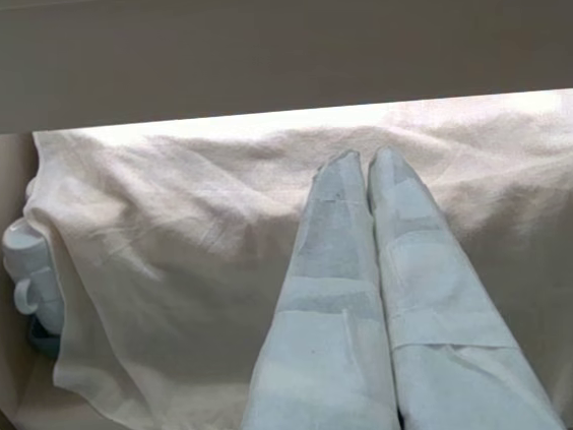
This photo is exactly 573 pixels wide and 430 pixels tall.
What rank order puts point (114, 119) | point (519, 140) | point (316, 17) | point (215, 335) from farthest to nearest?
point (215, 335) → point (519, 140) → point (114, 119) → point (316, 17)

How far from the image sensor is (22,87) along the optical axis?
426 millimetres

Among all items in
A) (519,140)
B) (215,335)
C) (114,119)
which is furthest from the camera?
(215,335)

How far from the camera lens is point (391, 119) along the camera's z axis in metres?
0.70

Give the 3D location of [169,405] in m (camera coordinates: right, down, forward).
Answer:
(-0.128, 0.208, 0.731)

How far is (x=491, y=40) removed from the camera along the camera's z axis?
1.262 ft

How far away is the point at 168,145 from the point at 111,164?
64 millimetres

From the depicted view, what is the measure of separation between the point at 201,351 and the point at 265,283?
11.3 cm

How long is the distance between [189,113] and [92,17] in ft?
0.28

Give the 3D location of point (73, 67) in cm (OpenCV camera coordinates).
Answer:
(-13.1, -9.1, 41.2)

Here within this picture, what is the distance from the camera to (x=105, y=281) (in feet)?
2.33

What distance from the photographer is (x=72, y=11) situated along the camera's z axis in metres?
0.38

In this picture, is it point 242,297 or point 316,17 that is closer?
point 316,17

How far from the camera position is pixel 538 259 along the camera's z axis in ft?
2.11

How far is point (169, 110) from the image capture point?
17.10 inches

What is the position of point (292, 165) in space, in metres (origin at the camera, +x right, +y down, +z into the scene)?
(0.006, -0.053, 0.700)

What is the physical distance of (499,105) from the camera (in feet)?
2.25

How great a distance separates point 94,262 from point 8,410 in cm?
20.0

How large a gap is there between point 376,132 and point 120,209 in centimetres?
28.2

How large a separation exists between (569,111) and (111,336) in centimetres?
54.3

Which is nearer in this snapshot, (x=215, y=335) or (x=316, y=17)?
(x=316, y=17)

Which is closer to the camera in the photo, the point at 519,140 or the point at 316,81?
the point at 316,81

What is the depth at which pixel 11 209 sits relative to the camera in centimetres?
75.0
